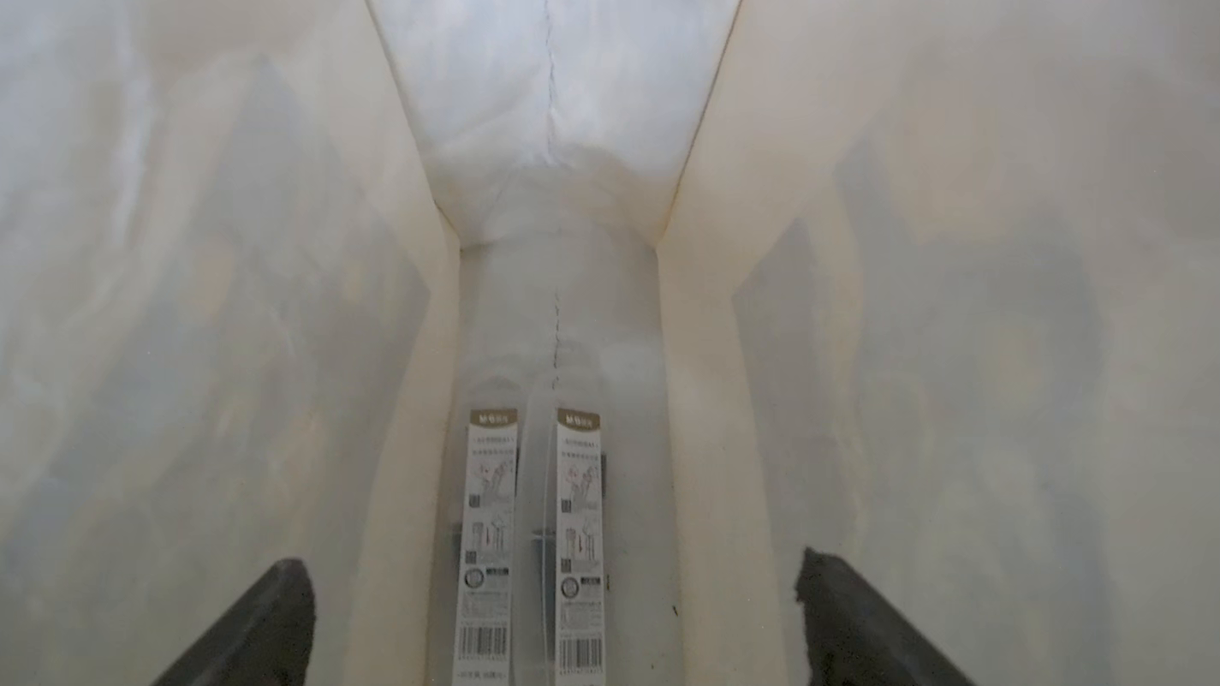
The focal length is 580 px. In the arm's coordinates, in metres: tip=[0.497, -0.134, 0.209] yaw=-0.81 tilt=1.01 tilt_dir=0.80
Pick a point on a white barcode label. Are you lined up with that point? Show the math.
White barcode label: at (490, 442)
Spot straight below the gripper: (578, 616)
Offset right in the picture: about -0.041 m
Offset up in the picture: about 0.070 m
Picture right, in the arm's axes = (cos(yaw), sin(yaw)) = (cos(-0.81), sin(-0.81)) = (0.689, -0.724)
Picture up, in the arm's axes = (-sin(yaw), cos(yaw)) = (0.724, 0.689)
Move = offset right * picture right + offset up * picture up = -0.041 * (0.689, -0.724) + 0.070 * (0.724, 0.689) = (0.022, 0.078) m
New position = tip + move = (0.497, -0.134) + (0.022, 0.078) = (0.519, -0.056) m
Distance to move = sqrt(0.022^2 + 0.078^2) = 0.081 m
Lined up (within 0.02 m)? 0.081 >= 0.02, so no
